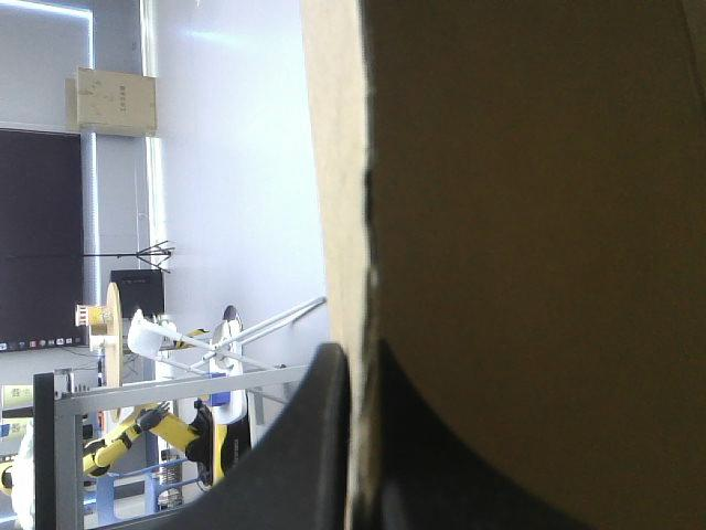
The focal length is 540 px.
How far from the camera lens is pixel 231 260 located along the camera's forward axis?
3.171 m

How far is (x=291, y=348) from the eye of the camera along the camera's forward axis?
2.462m

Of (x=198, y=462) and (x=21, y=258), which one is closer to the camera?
(x=198, y=462)

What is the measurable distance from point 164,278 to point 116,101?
1.462m

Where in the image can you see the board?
(530, 167)

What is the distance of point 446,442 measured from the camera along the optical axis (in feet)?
0.253

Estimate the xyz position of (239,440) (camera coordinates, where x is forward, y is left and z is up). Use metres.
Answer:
(2.837, 0.561, -1.047)

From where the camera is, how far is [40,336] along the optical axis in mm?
4249

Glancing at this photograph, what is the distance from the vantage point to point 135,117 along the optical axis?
14.479ft

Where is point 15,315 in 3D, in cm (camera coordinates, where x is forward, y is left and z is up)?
(416.2, 250.9, -58.6)

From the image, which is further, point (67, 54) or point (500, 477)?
point (67, 54)

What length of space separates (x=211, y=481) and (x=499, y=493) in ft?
11.122

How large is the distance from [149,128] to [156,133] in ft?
0.241

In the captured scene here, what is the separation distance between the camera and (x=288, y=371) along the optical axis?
1873 mm

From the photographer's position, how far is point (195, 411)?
3325 millimetres

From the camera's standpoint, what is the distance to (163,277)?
4.429 metres

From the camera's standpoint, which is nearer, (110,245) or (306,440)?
(306,440)

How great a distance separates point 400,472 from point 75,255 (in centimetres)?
475.5
